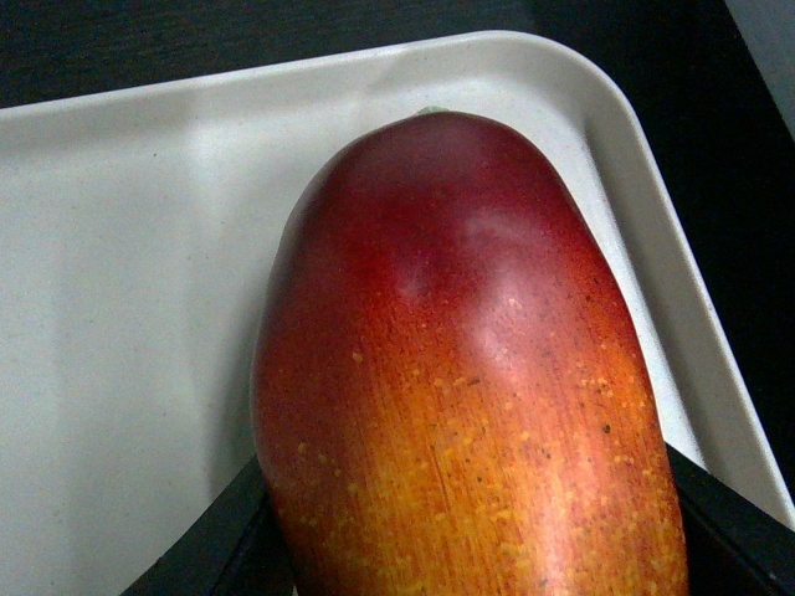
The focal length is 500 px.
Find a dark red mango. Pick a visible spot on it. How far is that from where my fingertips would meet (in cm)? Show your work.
Where the fingertips would meet: pixel (453, 421), depth ~ 10.0 cm
Dark red mango: pixel (460, 374), depth ~ 6.1 cm
Forward = object depth - fingertip depth = 6.1 - 10.0 = -3.9 cm
Right of the fingertips ~ -0.3 cm
Down from the fingertips ~ -1.5 cm
Distance = sqrt(forward**2 + right**2 + down**2) = sqrt((-3.9)**2 + (-0.3)**2 + (-1.5)**2) = 4.2 cm
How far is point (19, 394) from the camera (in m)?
0.108
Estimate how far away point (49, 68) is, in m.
0.125
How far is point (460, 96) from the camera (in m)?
0.128
